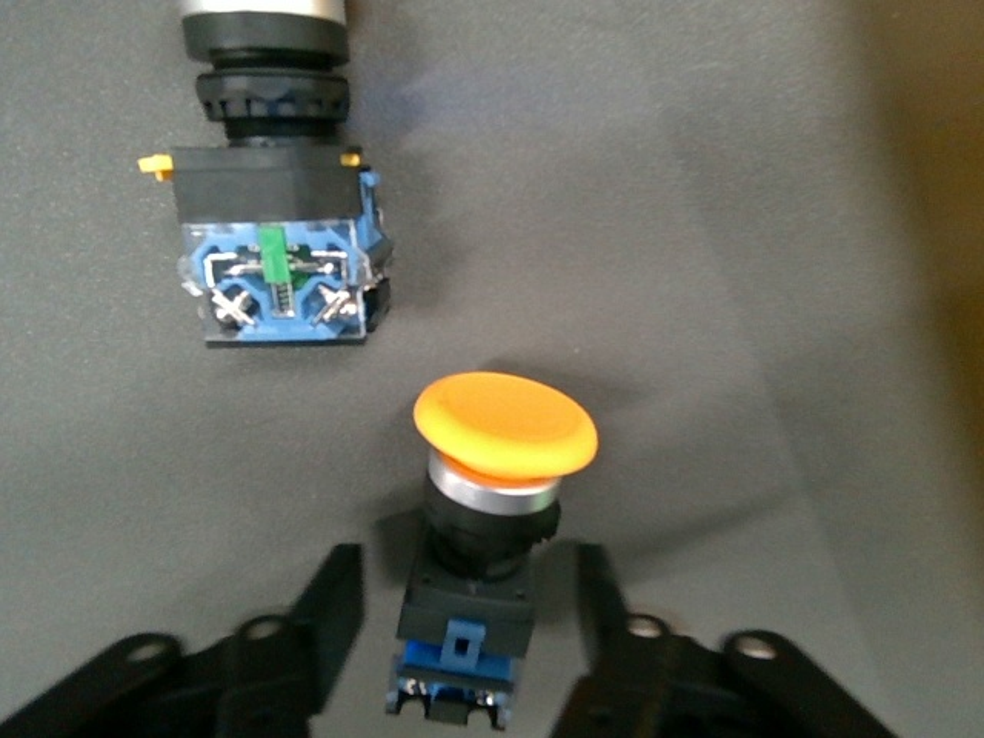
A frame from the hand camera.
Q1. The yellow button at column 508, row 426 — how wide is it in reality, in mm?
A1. 39

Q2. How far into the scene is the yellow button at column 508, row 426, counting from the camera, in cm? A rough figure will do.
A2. 12

